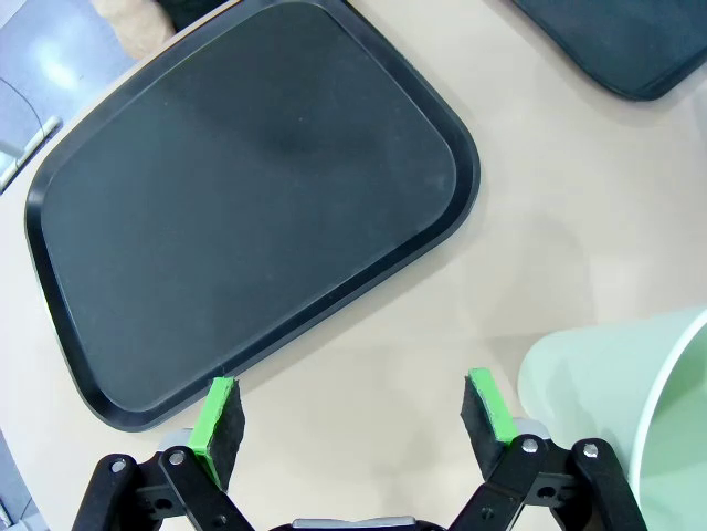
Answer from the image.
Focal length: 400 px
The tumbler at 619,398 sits 102mm from the camera.
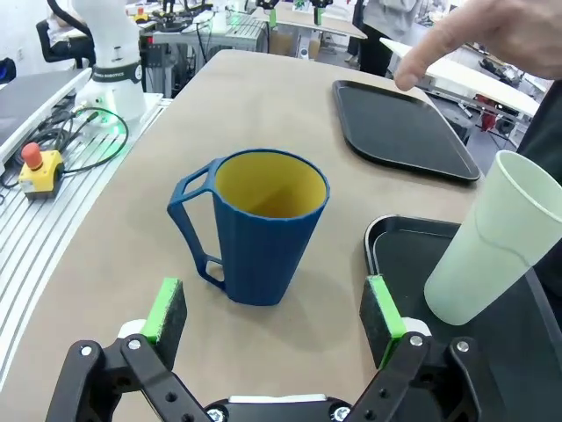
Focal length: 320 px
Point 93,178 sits 558mm from the camera.
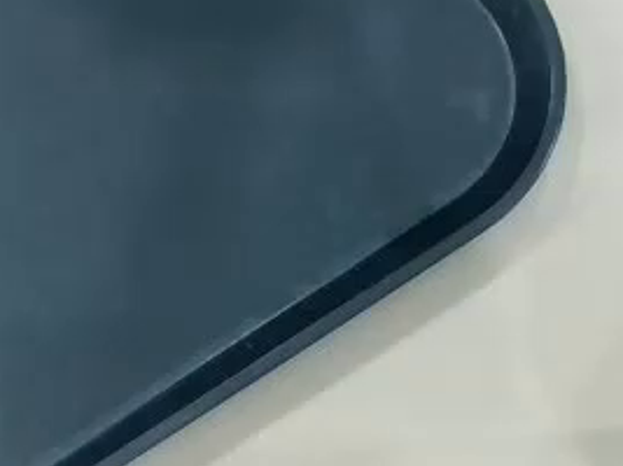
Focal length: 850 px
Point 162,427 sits 240mm from the camera.
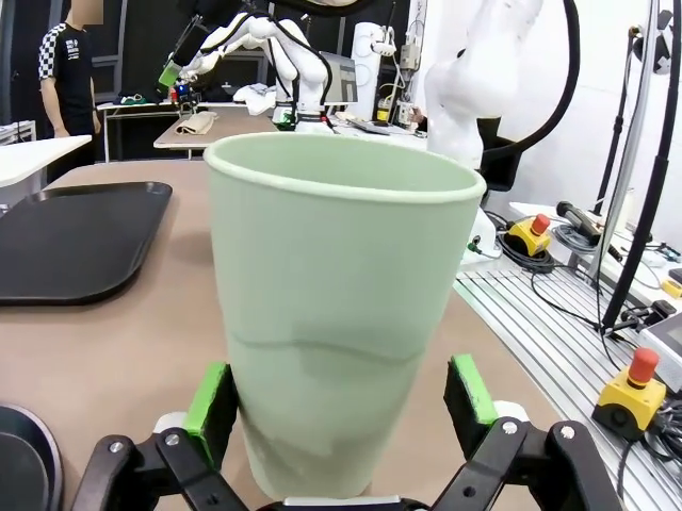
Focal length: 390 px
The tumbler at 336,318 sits 87mm from the camera.
